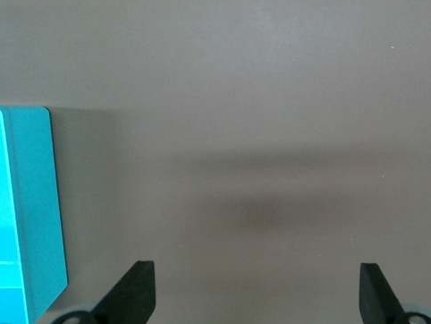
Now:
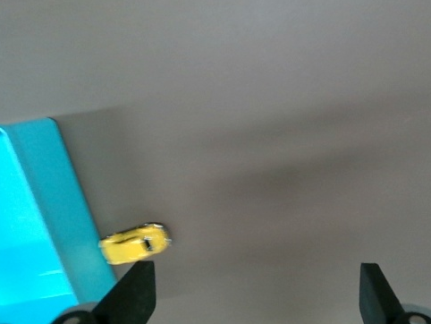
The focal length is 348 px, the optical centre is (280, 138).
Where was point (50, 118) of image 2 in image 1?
[45, 108]
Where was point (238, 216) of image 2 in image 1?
[207, 236]
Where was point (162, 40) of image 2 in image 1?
[172, 58]
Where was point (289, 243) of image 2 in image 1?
[251, 271]
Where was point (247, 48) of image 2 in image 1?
[249, 82]
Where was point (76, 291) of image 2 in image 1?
[27, 285]
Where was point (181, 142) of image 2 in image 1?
[167, 156]
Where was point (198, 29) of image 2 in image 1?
[207, 56]
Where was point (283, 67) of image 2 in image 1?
[279, 105]
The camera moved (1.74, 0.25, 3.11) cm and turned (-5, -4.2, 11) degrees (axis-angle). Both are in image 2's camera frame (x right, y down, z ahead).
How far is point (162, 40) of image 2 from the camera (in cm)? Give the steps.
Match in image 1: (172, 58)
Lens distortion: small
Corrected for the turn = (172, 58) rotated by (5, 4.2, -11) degrees = (181, 47)
Shift in x = 181 - 162 = 19 px
Pixels from centre = 181 - 280 = -99 px
Depth = (focal length × move right - pixels from centre × move ahead) / shift = (348 × 1.74 - (-99) × 3.11) / 19 = (605.52 - (-307.89)) / 19 = 913.41 / 19 = 48.1 cm
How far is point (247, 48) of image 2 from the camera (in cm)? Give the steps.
Match in image 1: (249, 82)
Lens distortion: small
Corrected for the turn = (249, 82) rotated by (5, 4.2, -11) degrees = (261, 55)
Shift in x = 261 - 247 = 14 px
Pixels from centre = 261 - 280 = -19 px
Depth = (focal length × move right - pixels from centre × move ahead) / shift = (348 × 1.74 - (-19) × 3.11) / 14 = (605.52 - (-59.09)) / 14 = 664.61 / 14 = 47.5 cm
